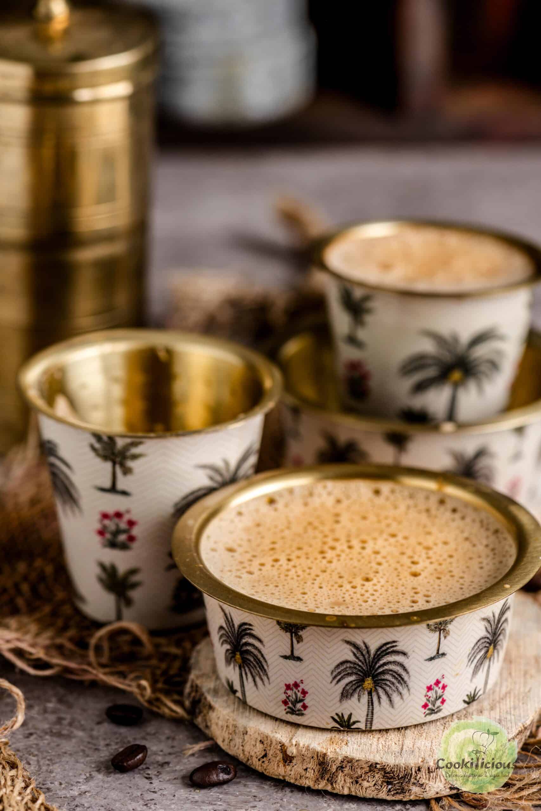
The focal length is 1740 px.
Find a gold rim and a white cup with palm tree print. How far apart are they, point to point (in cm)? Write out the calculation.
Gold rim: at (147, 341), depth ≈ 51.9 cm
White cup with palm tree print: at (144, 456), depth ≈ 46.4 cm
Offset in the image plane ≈ 3.3 cm
Depth offset = 51.9 − 46.4 = 5.5 cm
Distance = √(offset in the image plane² + depth offset²) = √(3.3² + 5.5²) = 6.4 cm
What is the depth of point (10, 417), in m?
0.603
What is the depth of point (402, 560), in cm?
44.7
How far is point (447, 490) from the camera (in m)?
0.473
